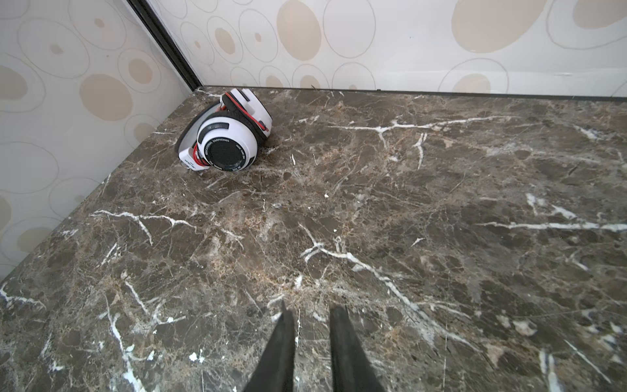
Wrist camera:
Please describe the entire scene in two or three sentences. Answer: A brown marble-patterned surface with pale veins fills most of the view, and a white, black and red object resembling a headset rests near its far left corner. Behind the surface are light-coloured walls or panels decorated with beige circles and ring outlines. Two dark, blurred gripper fingers are visible at the bottom edge.
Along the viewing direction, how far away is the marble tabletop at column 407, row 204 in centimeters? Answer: 29.1 cm
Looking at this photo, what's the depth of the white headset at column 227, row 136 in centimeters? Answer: 34.6 cm
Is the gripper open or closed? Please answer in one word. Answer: Open
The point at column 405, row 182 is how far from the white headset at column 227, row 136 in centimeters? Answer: 27.7 cm
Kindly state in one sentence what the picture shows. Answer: The picture shows a white, black and red object resembling a headset lying on a brown marble-patterned surface, with dark gripper fingers in the foreground.
